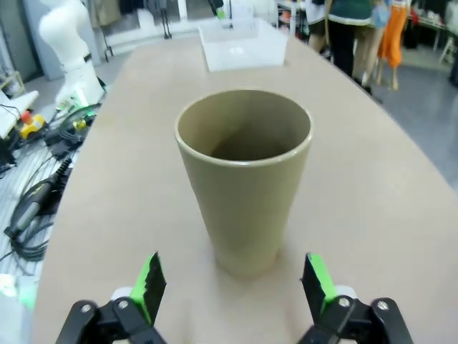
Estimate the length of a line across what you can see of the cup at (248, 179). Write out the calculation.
Real size ≈ 7.5 cm
Endpoints: (196, 197), (305, 160)
Size in pixels = √((305 - 196)² + (197 - 160)²) = 115 px
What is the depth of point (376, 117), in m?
0.438
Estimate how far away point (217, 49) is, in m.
0.552
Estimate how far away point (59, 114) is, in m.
0.730
